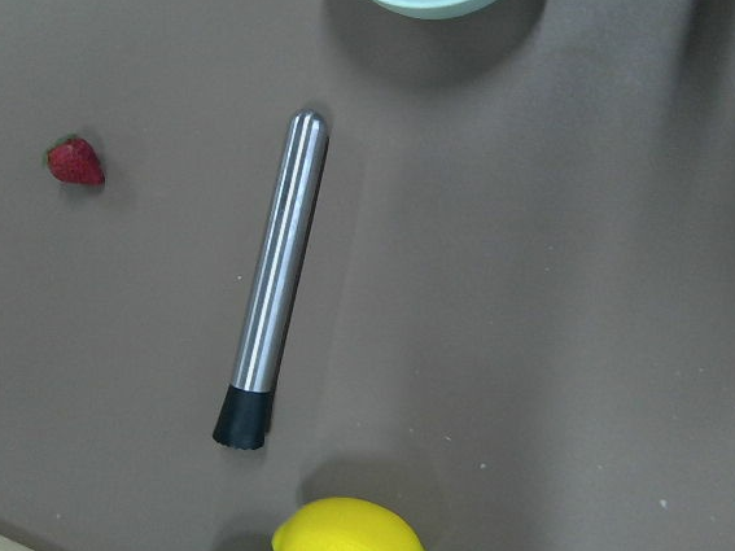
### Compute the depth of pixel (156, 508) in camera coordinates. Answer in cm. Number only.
40.1

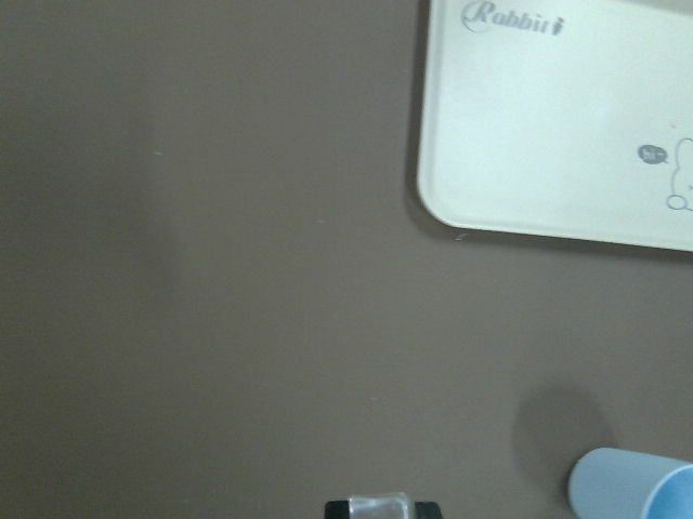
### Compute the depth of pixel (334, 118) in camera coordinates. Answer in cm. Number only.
36.0

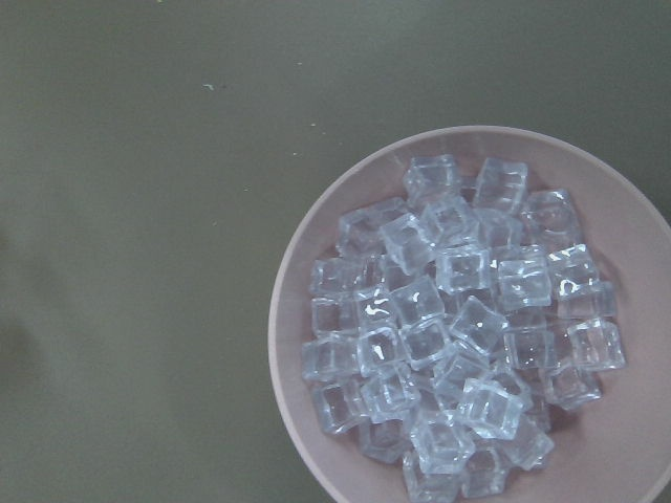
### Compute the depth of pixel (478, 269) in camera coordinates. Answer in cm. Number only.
25.9

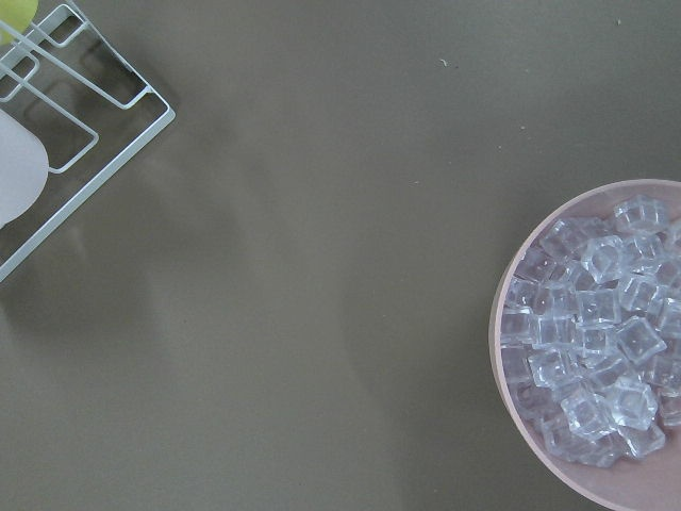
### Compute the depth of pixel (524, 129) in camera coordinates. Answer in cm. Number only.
40.4

